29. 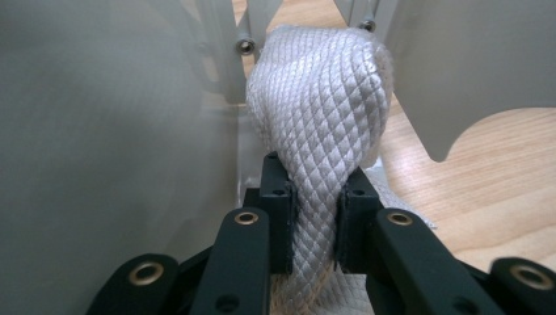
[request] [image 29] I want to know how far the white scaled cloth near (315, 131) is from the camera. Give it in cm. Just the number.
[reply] 8.3
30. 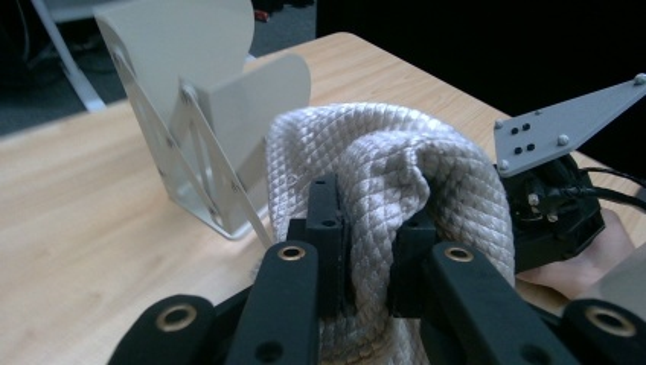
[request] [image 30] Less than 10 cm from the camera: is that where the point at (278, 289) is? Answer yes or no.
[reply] yes
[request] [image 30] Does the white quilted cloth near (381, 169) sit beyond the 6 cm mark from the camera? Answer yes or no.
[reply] yes
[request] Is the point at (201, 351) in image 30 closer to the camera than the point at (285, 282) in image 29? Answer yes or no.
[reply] yes
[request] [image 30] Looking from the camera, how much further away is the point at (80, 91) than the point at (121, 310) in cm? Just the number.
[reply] 113.9
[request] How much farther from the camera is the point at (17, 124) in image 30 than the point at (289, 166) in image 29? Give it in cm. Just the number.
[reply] 116.1
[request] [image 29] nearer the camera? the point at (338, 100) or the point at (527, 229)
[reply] point at (338, 100)
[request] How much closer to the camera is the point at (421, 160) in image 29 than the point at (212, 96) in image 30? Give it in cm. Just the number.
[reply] 2.6
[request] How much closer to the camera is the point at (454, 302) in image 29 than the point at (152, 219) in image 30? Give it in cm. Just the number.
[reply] 25.1
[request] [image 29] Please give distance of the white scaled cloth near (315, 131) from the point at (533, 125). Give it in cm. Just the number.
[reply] 17.4
